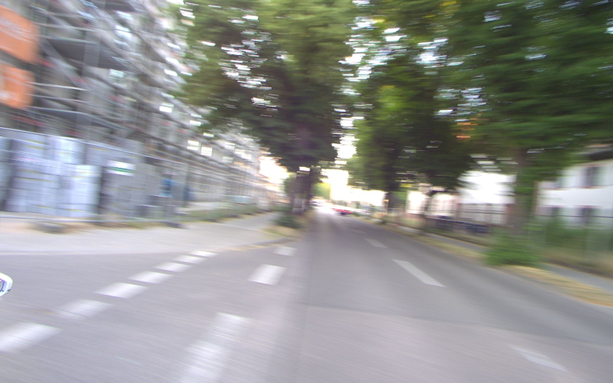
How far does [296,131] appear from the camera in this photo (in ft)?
53.5

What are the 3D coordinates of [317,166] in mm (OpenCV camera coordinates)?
(457, -1597, 15731)

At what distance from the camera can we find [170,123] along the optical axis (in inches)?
1032

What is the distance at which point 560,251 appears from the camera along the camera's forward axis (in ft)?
51.2

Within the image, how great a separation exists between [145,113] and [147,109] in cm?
201

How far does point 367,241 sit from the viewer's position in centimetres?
1544

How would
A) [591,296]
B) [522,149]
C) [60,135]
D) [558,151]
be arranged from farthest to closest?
1. [60,135]
2. [558,151]
3. [522,149]
4. [591,296]

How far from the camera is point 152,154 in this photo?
2581 centimetres

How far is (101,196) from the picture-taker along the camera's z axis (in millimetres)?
12268

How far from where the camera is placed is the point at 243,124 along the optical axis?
49.5ft

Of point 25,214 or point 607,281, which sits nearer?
point 607,281

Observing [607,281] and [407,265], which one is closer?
[407,265]

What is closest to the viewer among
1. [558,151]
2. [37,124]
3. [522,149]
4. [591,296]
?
[591,296]

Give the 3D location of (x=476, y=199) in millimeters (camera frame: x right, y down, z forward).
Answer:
(24215, -37, 45313)

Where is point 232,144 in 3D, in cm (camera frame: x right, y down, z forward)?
(-1142, -813, 4759)

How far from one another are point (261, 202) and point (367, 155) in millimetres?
11060

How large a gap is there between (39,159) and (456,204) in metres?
46.0

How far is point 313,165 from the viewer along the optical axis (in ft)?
53.6

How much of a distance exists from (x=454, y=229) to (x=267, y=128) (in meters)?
18.4

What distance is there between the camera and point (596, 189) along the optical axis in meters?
22.3

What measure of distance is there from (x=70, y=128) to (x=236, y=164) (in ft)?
114

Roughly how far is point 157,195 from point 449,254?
47.7 feet

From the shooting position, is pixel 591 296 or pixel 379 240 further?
pixel 379 240
